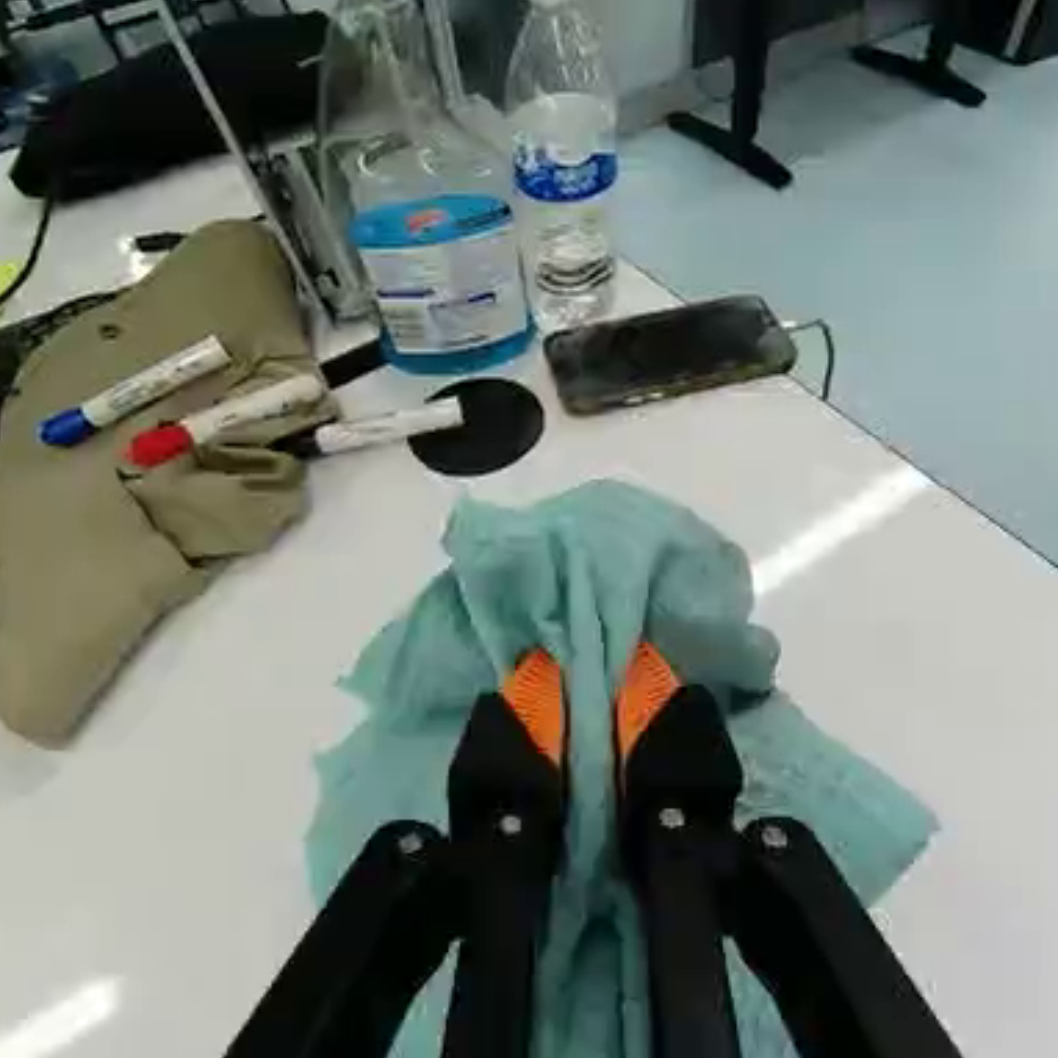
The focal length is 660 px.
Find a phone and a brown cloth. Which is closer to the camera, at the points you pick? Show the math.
Phone: at (624, 364), depth ~ 44.3 cm
Brown cloth: at (95, 544), depth ~ 36.5 cm
Compare the depths: 36.5 < 44.3
Answer: brown cloth
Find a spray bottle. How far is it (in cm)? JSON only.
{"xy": [414, 186], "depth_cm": 36.6}
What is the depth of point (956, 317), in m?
1.691
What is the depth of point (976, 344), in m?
1.626
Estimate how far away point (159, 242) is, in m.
0.578
